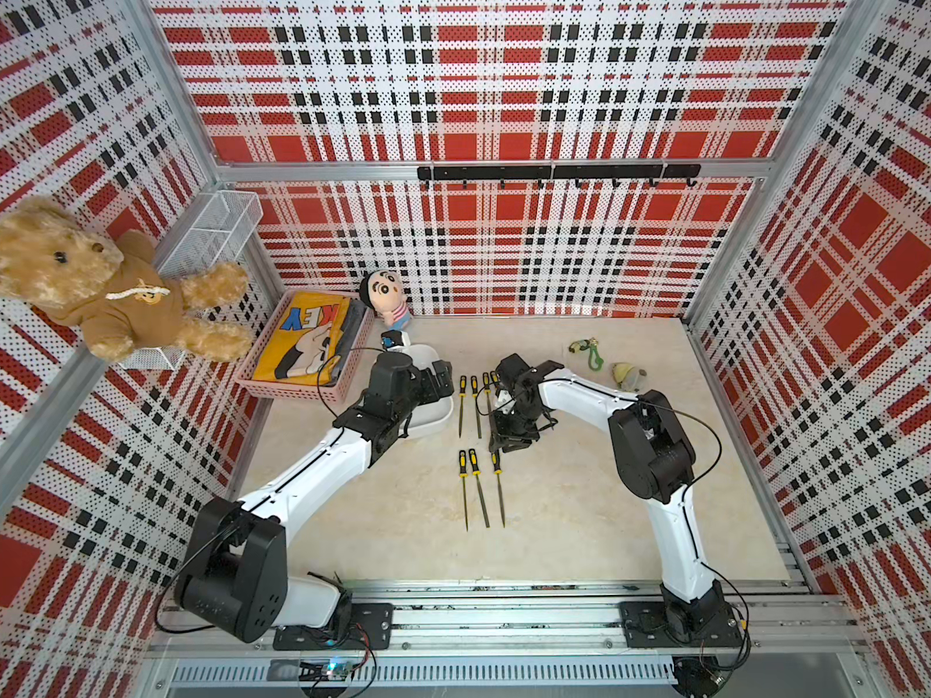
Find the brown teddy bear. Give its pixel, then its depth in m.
(123, 302), 0.560 m
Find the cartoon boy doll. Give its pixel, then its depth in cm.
(380, 290), 110.4 cm
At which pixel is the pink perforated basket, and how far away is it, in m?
(299, 344), 1.086 m
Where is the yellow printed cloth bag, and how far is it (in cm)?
(306, 340), 109.1 cm
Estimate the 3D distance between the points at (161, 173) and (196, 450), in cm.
53.4
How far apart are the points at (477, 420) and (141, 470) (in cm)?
64.9
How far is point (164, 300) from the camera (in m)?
0.606
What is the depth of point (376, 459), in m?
0.632
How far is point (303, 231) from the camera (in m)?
1.062
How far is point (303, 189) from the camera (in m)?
0.965
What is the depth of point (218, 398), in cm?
94.5
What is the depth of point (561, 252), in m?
1.130
